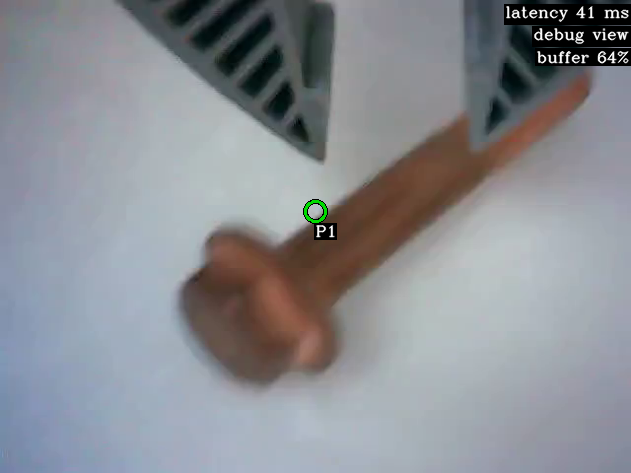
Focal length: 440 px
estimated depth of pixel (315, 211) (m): 0.163
